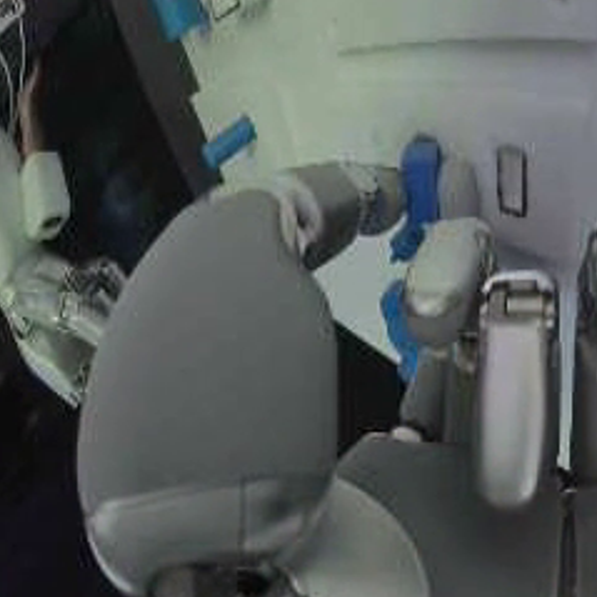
The camera is separated from the spot at pixel (590, 158) by 0.07m.
The camera is separated from the spot at pixel (303, 128) by 0.18m.
From the spot at pixel (303, 128) to the spot at pixel (460, 6) it is 0.11m.
The scene depth at the spot at pixel (460, 6) is 0.08m.
In camera coordinates, the spot at pixel (186, 1) has a depth of 0.19m.
Measured from the camera, the spot at pixel (445, 13) is 0.09m away.
The photo places the spot at pixel (450, 13) at a depth of 0.08m.
The actual distance between the spot at pixel (590, 158) and the spot at pixel (445, 13) is close to 0.06m.
